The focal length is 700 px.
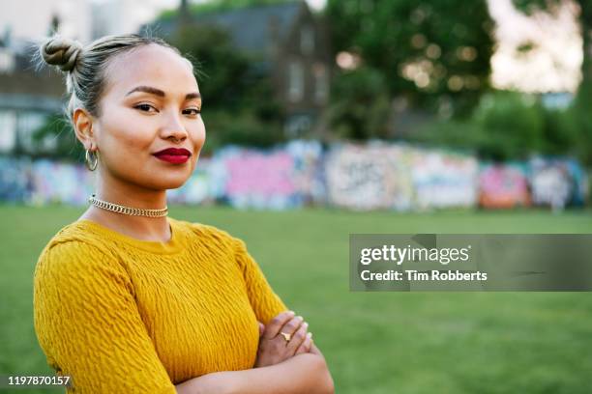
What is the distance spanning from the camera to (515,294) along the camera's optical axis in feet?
30.4

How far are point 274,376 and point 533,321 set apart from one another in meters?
6.31

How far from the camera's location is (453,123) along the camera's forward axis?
33188 mm

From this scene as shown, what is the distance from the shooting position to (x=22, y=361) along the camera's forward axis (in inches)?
202

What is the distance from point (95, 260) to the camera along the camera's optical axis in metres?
1.53

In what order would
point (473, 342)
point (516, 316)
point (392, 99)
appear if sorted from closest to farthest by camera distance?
point (473, 342) < point (516, 316) < point (392, 99)

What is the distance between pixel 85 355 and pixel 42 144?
28071mm

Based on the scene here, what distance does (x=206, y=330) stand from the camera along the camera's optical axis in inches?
64.6

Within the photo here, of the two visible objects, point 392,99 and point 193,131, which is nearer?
point 193,131

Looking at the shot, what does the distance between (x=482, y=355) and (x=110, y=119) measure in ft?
16.1

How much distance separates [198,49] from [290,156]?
7568 mm

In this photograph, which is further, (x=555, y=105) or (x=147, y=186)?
(x=555, y=105)

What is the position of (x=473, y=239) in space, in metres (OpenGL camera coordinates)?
(0.89, -0.22, -3.51)

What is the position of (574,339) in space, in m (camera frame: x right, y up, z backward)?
(2.59, -1.33, -6.51)

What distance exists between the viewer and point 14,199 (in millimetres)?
26750

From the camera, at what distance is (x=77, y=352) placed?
1.48 m

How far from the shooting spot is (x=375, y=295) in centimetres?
873

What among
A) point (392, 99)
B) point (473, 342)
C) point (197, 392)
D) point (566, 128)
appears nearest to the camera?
point (197, 392)

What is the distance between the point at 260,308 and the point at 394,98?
4243 cm

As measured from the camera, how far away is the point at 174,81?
168 centimetres

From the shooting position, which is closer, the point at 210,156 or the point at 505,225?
the point at 505,225

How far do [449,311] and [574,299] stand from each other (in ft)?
6.55

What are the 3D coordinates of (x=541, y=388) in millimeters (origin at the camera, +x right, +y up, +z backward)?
(1743, -1365, -4969)
